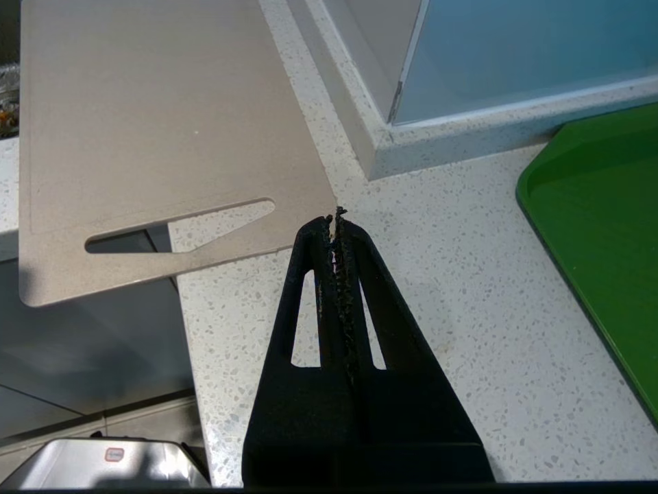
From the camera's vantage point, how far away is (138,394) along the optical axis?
0.97 meters

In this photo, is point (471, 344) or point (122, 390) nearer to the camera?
point (471, 344)

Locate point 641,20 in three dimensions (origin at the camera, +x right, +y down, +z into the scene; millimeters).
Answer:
(225, -164, 340)

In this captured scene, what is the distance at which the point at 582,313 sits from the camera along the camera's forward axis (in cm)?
34.3

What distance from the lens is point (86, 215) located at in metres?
0.34

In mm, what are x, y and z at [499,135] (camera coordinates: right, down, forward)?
(143, -94, 387)

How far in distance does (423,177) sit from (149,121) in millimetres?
250

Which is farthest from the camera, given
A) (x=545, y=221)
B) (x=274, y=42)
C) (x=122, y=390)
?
(x=122, y=390)

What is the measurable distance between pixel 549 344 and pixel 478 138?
17.2 cm

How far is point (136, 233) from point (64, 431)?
3.345 feet

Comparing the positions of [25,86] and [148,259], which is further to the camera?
[25,86]

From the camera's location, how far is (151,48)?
430 millimetres

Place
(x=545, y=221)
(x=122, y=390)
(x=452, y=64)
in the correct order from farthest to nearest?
1. (x=122, y=390)
2. (x=545, y=221)
3. (x=452, y=64)

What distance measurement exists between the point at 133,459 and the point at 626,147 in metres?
0.93

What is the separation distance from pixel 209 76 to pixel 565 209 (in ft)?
1.12

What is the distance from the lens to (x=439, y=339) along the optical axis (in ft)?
1.06

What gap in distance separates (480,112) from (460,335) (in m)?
0.18

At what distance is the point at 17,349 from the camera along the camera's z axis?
1.842 feet

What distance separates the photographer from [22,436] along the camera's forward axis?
1.05m

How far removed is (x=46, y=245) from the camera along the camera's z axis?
32.8 cm

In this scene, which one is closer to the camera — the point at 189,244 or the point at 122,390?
the point at 189,244

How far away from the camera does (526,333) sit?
33.1 centimetres

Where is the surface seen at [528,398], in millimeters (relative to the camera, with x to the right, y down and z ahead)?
(133, 102, 308)
